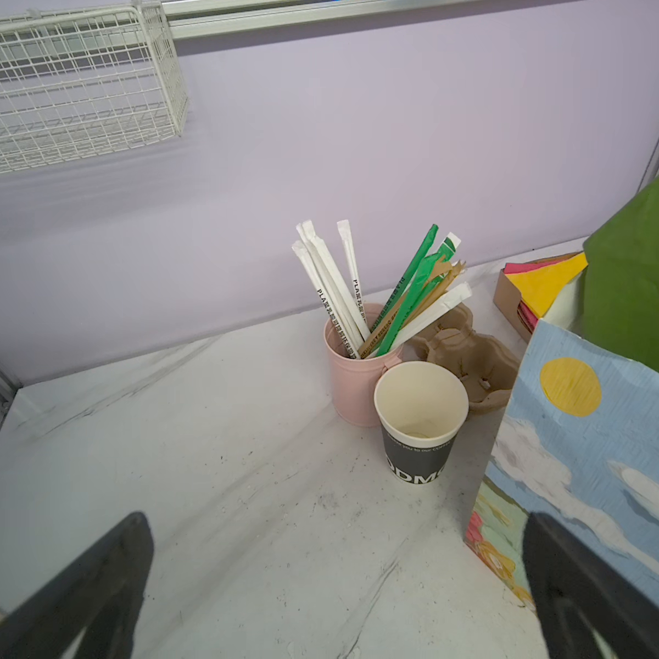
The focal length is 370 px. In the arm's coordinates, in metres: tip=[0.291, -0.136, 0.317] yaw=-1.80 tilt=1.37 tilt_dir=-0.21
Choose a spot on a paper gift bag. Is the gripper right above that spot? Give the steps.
Paper gift bag: at (652, 457)
Going straight down, the gripper lands: below the image
Gap right in the image ≈ 0.138 m
Gap up in the image ≈ 0.054 m
Image right, in the arm's axes = (cos(yaw), sin(yaw)) = (cos(-1.80), sin(-1.80)) = (-0.227, -0.974)
Image up, in the arm's axes = (-sin(yaw), cos(yaw)) = (0.974, -0.227)
Move = gap right × image right + gap up × image up = 0.138 × (-0.227, -0.974) + 0.054 × (0.974, -0.227) = (0.021, -0.147) m
Target = tip + move = (0.291, -0.136) + (0.021, -0.147) = (0.312, -0.283) m
Length of the move = √(0.021² + (-0.147)²) = 0.148 m
Lined up (within 0.02 m)? 0.148 ≥ 0.02, so no
